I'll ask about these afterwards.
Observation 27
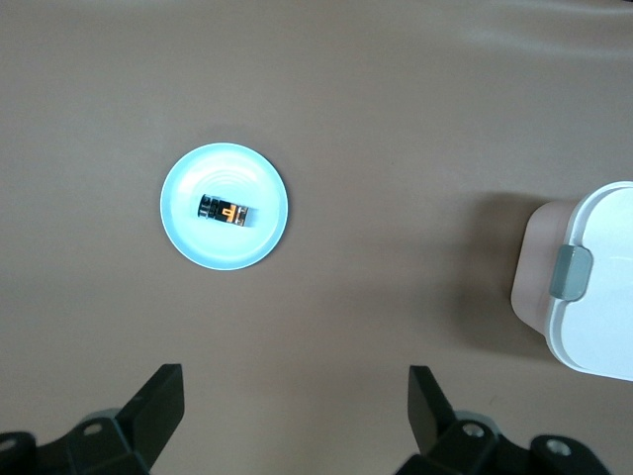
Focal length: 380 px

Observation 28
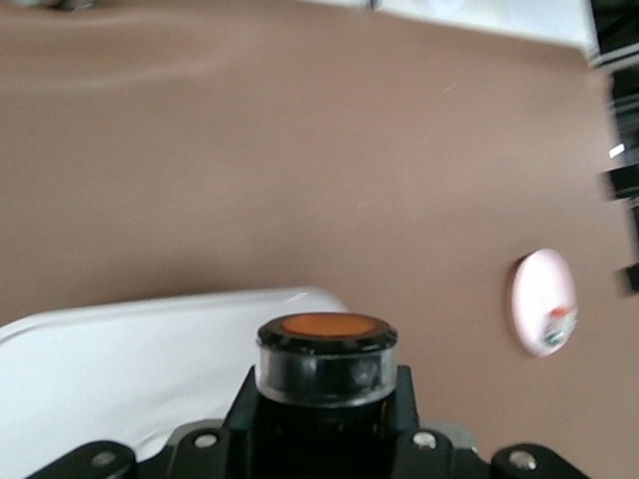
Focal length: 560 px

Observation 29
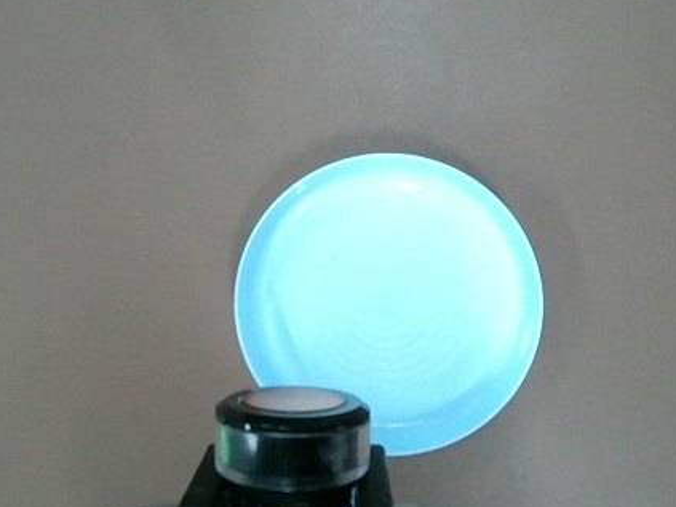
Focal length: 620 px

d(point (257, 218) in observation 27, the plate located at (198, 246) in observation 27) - 10.0 centimetres
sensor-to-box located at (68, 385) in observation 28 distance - 38.6 centimetres
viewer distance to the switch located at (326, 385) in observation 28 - 12.7 centimetres
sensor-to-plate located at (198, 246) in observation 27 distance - 57.7 centimetres
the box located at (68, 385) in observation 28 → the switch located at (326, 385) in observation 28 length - 31.3 centimetres
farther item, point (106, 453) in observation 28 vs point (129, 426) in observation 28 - point (129, 426) in observation 28
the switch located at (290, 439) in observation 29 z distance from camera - 12.4 centimetres
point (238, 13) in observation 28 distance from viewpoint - 66.0 centimetres
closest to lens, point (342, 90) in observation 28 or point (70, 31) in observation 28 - point (70, 31) in observation 28
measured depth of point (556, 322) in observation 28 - 99.4 centimetres
